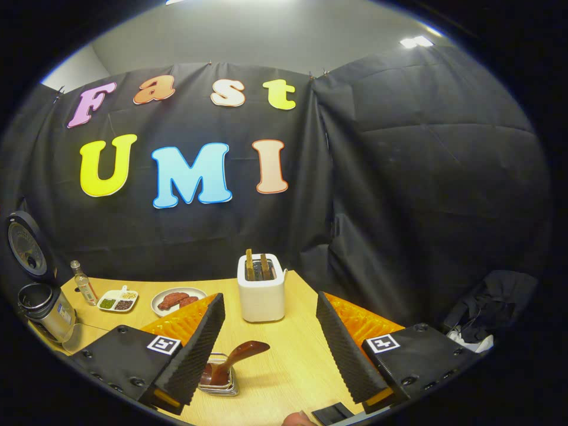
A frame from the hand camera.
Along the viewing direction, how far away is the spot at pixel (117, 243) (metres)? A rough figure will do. 0.62
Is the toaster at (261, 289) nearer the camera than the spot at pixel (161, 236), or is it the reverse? toaster at (261, 289)
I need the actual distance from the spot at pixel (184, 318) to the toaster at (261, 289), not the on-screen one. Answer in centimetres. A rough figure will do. 36
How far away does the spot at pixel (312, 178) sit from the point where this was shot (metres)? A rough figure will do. 1.04
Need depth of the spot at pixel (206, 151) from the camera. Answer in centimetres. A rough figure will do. 81
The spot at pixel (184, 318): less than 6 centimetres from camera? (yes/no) No.
